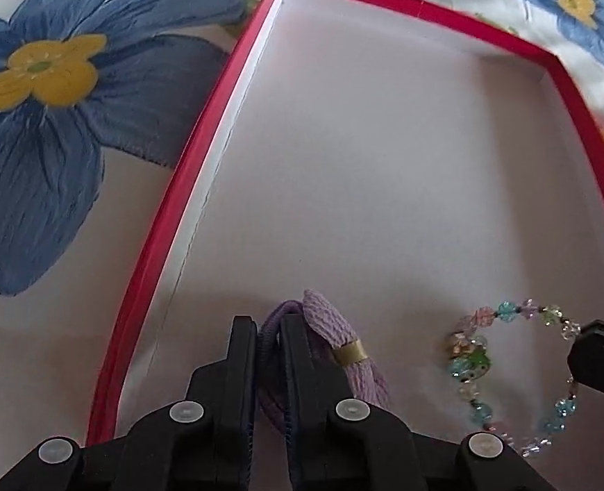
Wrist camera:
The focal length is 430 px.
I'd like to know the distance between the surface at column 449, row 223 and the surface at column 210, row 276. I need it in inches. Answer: 4.1 in
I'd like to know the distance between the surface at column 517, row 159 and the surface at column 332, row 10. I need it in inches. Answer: 6.1 in
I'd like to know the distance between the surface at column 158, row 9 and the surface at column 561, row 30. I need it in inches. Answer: 16.5 in
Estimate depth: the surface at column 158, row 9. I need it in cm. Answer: 24.3 cm
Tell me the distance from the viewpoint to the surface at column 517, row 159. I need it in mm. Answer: 216 mm
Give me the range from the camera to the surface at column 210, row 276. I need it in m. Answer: 0.146 m
